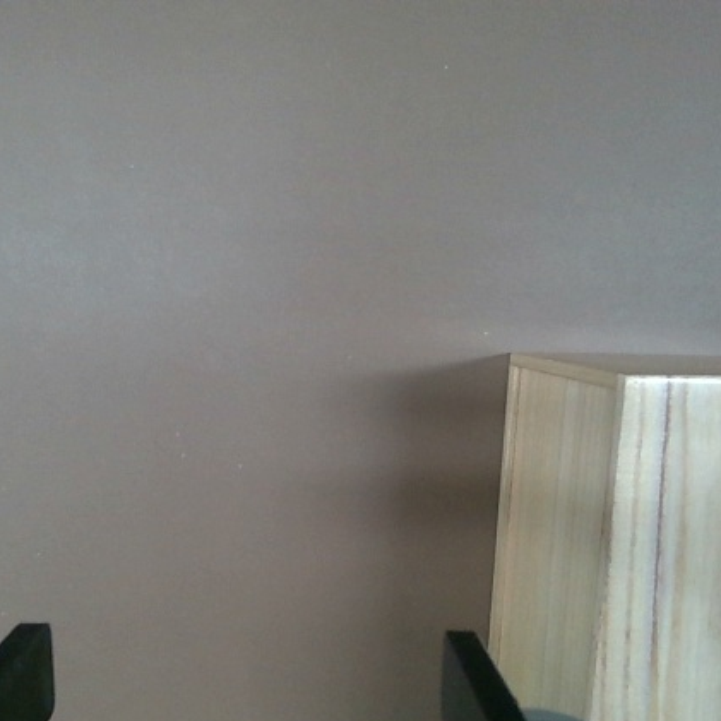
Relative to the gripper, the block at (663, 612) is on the right.
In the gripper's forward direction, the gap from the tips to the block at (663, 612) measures 26 centimetres.
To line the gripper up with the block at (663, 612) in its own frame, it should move 26 centimetres to the right and 9 centimetres down.
